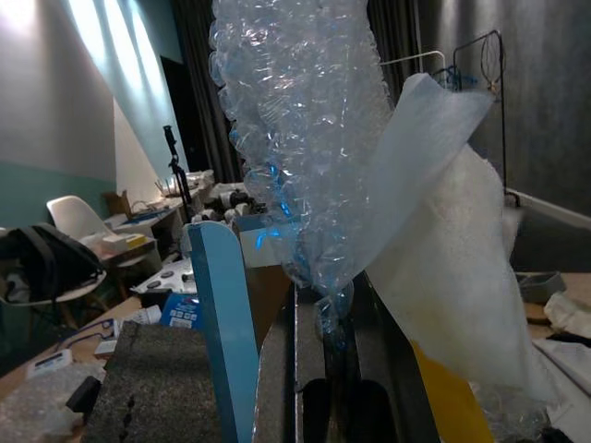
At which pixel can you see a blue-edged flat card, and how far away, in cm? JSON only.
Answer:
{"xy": [222, 314], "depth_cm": 11.3}

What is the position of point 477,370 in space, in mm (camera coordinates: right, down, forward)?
(52, 44, 104)

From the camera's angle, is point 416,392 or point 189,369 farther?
point 189,369

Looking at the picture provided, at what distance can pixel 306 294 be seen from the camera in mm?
81

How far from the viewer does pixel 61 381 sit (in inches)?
17.79

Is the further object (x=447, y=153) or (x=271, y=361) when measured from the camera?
(x=447, y=153)

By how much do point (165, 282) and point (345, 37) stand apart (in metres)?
0.780

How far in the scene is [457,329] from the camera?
0.106 m

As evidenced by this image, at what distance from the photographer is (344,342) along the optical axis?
0.072 m

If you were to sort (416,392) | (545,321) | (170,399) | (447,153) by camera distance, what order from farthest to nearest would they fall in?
(545,321), (170,399), (447,153), (416,392)

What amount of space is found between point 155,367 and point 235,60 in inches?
12.15

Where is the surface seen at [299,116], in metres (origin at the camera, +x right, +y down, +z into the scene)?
(0.002, -0.025, 0.097)

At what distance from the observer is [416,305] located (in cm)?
10.5

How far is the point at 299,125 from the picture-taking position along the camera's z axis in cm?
9.6

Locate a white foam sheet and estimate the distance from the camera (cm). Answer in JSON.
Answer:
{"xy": [442, 258], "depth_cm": 10.7}

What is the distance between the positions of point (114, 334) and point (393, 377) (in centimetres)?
66.7

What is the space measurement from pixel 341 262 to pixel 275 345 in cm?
2.3

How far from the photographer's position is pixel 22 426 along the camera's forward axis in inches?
15.84

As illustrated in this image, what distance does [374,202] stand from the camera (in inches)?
3.44
